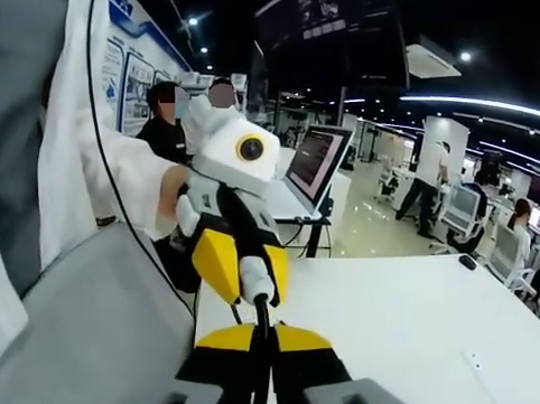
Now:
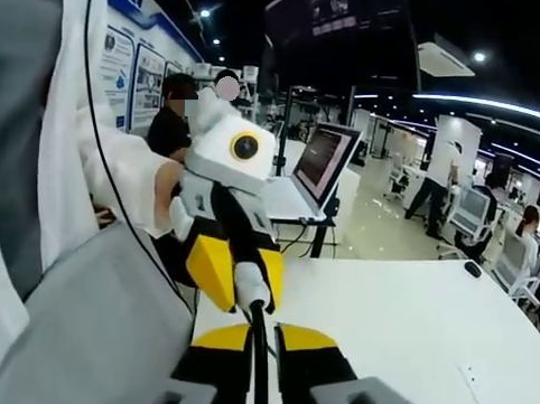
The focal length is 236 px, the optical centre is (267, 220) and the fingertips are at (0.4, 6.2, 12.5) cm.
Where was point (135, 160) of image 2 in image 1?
[137, 162]
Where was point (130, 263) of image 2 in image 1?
[130, 263]
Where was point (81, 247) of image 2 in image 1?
[80, 246]
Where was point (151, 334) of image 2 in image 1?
[152, 336]
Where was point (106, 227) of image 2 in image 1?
[106, 227]
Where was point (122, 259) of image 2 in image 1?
[122, 258]
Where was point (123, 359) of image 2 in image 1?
[125, 362]
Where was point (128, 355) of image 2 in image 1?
[130, 357]
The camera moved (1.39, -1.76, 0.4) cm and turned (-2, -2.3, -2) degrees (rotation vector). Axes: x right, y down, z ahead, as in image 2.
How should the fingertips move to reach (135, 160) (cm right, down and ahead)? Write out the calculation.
Match in image 1: (137, 162)
Lens distortion: noticeable, but triangulation still works here
Without the rotation = (137, 162) rotated by (2, 2.3, 2) degrees = (150, 150)
Disparity in x = 150 - 135 = 15 px
Pixels from centre = 150 - 267 = -117 px
Depth = (focal length * move right - pixels from centre * move ahead) / disparity = (236 * 1.39 - (-117) * 0.4) / 15 = (328.04 - (-46.8)) / 15 = 374.84 / 15 = 25.0 cm
Right of the camera: about -16.2 cm
Down from the camera: about -7.3 cm
From the fingertips = (right, down, depth) - fingertips = (-16.2, -7.3, 25.0) - (0.4, 6.2, 12.5) = (-16.6, -13.5, 12.5) cm
Between the fingers? no
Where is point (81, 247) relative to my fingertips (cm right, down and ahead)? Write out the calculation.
Match in image 1: (80, 246)
Lens distortion: too large to triangulate
Estimated depth: about 21.5 cm
Right of the camera: about -22.2 cm
Down from the camera: about 3.3 cm
From the fingertips = (right, down, depth) - fingertips = (-22.2, 3.3, 21.5) - (0.4, 6.2, 12.5) = (-22.6, -2.9, 9.0) cm
Between the fingers? no
